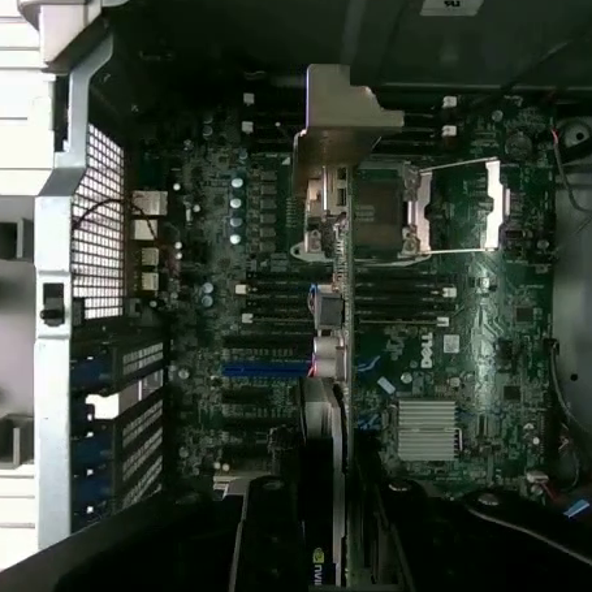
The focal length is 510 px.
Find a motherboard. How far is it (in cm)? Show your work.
Location: (444, 228)
Edge pixels: (143, 297), (551, 297)
Size in pixels = 551 - 143 = 408 px
Real size ≈ 29.9 cm
Depth = focal length * real size / size in pixels = 510 * 29.9 / 408 = 37.4 cm
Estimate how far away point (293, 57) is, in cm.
33.8
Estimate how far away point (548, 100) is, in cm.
37.7
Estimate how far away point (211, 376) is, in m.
0.38
